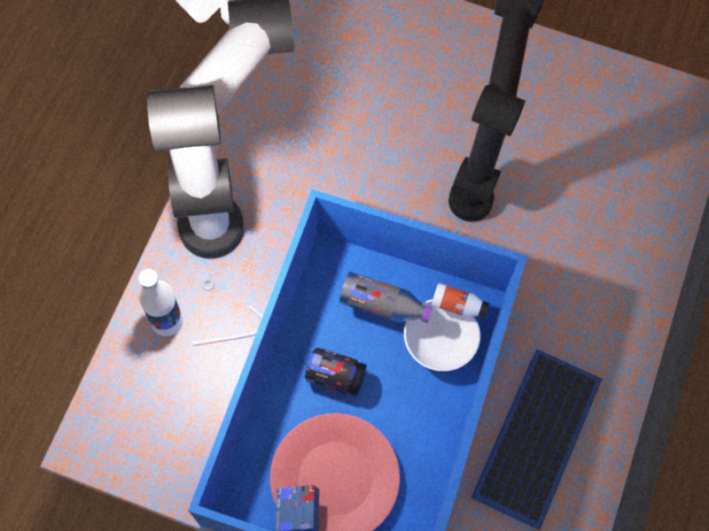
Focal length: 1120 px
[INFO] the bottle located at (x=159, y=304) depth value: 1.93 m.
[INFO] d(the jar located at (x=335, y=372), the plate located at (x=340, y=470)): 0.17 m.
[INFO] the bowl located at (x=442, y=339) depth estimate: 2.07 m.
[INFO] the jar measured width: 0.06 m.
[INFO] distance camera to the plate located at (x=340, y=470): 1.98 m.
